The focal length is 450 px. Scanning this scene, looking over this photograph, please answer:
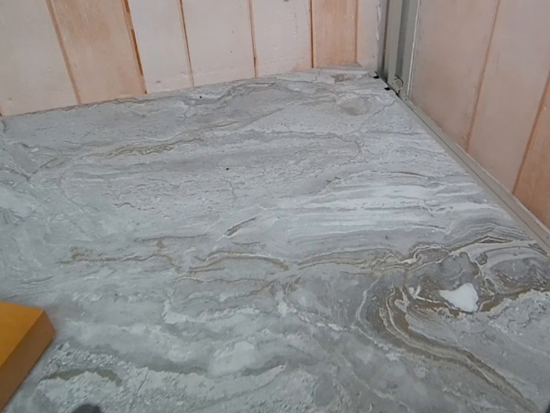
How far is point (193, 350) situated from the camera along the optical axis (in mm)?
243

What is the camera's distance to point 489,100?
1.293 ft

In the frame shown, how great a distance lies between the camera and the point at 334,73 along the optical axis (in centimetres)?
47.8

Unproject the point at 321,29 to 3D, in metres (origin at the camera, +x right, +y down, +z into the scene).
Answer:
(0.052, -0.187, 0.491)

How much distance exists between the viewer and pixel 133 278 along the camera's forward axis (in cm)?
28.3

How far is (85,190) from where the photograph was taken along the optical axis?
353mm

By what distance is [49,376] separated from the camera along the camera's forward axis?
24.0cm

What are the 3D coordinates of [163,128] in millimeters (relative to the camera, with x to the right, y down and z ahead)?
(-99, -67, 413)

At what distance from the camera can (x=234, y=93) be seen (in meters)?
0.456

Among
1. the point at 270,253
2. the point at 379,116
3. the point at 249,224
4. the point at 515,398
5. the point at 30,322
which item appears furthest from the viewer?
the point at 379,116

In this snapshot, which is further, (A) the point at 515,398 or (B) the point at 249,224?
(B) the point at 249,224

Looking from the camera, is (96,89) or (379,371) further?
(96,89)

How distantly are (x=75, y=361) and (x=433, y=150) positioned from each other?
0.283 metres

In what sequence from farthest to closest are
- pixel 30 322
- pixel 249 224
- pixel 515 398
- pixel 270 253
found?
pixel 249 224
pixel 270 253
pixel 30 322
pixel 515 398

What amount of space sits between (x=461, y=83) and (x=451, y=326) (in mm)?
277

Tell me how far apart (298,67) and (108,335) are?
13.82 inches

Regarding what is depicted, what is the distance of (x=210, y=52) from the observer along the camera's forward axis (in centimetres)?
47.9

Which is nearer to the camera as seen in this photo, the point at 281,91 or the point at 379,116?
the point at 379,116

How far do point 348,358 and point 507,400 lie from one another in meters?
0.077

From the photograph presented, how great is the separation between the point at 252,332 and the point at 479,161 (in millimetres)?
300

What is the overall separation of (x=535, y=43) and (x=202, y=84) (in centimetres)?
33.0

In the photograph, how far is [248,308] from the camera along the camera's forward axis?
259 mm

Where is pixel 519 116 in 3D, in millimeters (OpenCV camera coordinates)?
(211, -72, 362)
